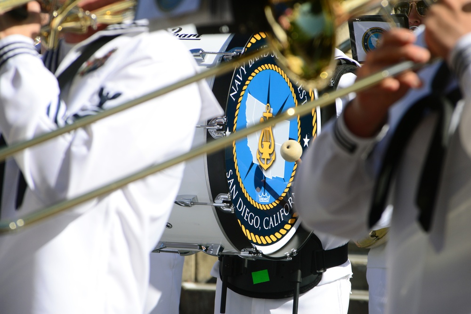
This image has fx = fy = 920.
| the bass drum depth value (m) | 2.3 |
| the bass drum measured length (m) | 0.6 |
